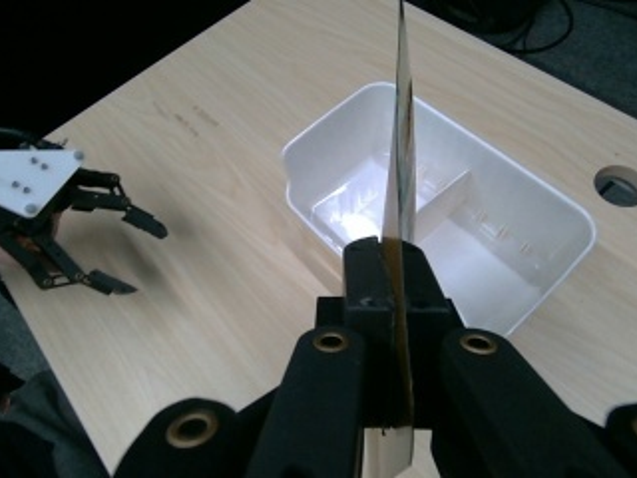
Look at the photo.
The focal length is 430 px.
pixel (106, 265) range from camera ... 464 millimetres.
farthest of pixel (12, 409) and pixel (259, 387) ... Pixel (12, 409).
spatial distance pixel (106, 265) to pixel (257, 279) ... 169 millimetres.
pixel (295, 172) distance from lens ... 402 millimetres.
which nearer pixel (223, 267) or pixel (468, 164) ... Pixel (468, 164).
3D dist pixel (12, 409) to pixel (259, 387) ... 307 millimetres.
